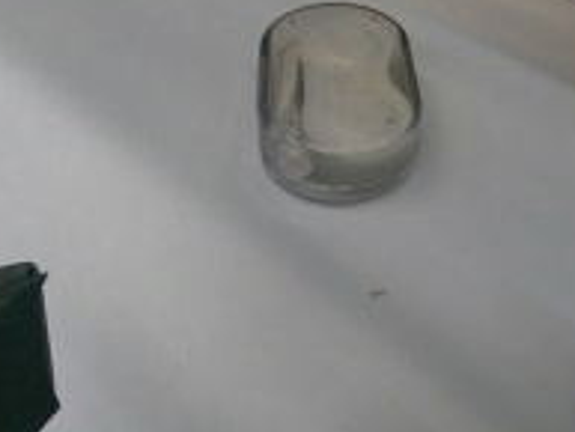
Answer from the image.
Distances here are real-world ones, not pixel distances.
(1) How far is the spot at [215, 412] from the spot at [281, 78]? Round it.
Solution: 9cm
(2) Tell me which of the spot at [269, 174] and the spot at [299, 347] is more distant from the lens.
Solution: the spot at [269, 174]
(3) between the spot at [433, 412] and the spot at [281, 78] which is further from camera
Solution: the spot at [281, 78]
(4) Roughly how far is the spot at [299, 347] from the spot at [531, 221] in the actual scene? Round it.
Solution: 7cm
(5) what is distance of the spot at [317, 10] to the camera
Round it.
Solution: 19cm
